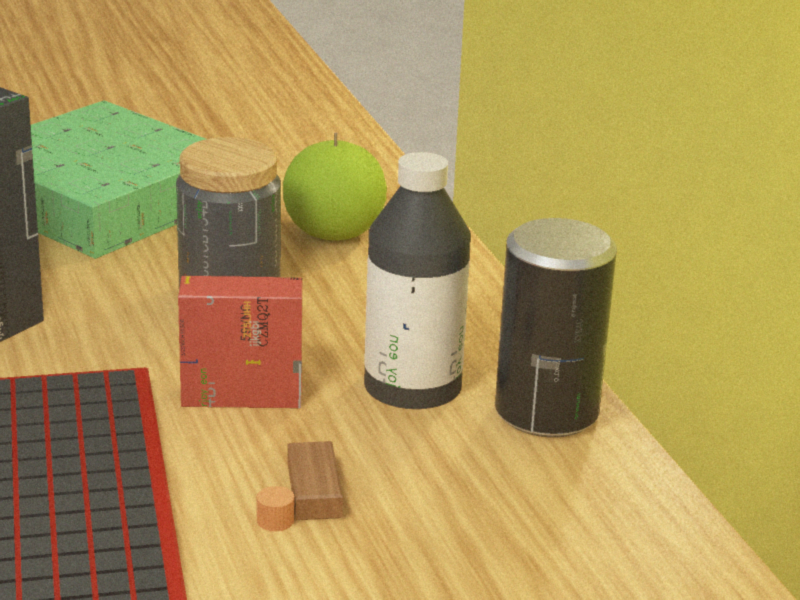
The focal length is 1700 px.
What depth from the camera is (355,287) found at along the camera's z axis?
3.997ft

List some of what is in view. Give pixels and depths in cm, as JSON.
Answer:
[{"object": "box", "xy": [105, 177], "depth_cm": 126.8}, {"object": "jar", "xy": [228, 209], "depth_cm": 112.3}]

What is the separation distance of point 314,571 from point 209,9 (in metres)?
0.967

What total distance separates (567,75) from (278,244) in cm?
71.4

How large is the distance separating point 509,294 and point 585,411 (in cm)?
8.9

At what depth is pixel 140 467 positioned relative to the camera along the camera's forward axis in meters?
0.973

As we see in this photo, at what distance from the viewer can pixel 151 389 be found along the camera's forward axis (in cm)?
105.8

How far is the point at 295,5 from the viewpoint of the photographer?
3.962 metres

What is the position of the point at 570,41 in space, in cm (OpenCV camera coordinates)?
(17.8, -27.0, 178.2)

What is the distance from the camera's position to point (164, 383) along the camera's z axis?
1089 mm

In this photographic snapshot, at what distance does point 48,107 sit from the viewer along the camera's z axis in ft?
4.935

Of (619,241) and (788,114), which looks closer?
(788,114)

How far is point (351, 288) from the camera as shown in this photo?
1.217 meters

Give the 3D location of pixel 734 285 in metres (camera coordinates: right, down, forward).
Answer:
(0.298, -0.013, 1.517)

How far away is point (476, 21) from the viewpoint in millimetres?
2026

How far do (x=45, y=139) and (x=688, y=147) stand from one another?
0.592 metres

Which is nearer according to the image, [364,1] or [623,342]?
[623,342]
